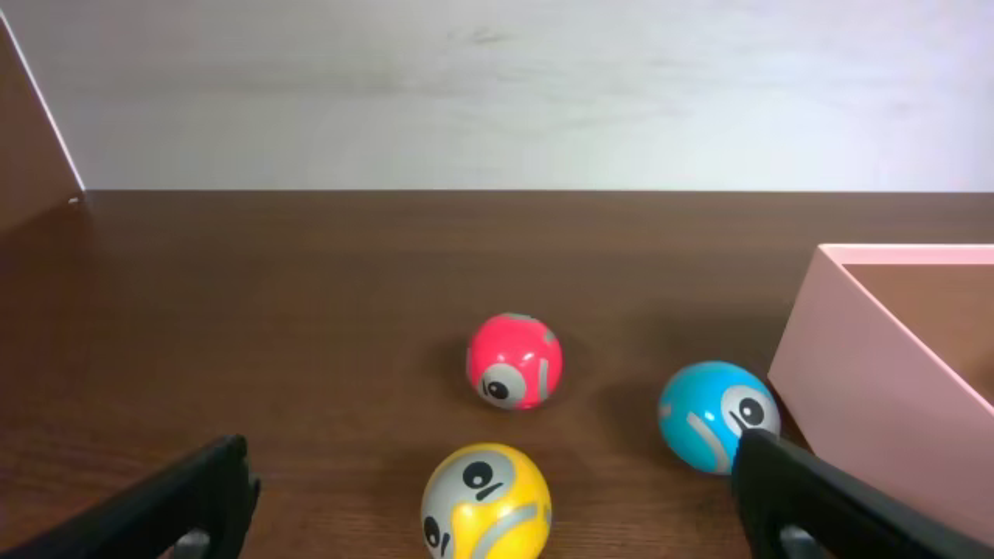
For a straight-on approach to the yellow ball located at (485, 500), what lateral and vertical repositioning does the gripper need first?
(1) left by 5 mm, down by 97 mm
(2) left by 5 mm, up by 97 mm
(1)
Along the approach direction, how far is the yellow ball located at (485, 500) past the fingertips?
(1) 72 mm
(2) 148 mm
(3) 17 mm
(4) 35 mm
(1)
